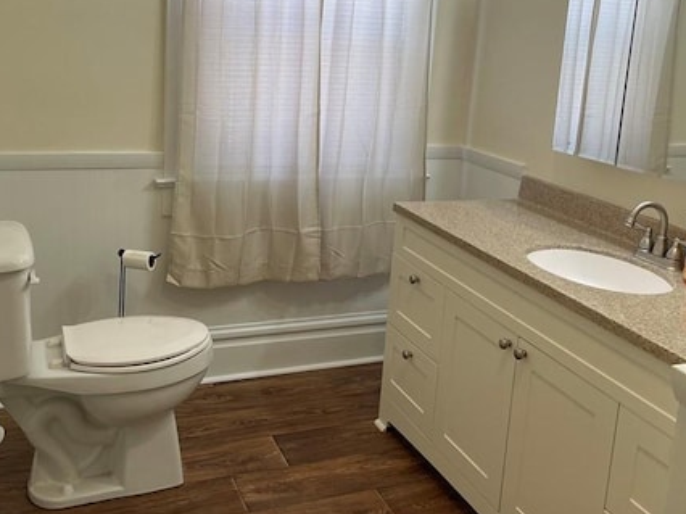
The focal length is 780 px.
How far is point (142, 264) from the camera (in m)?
2.588
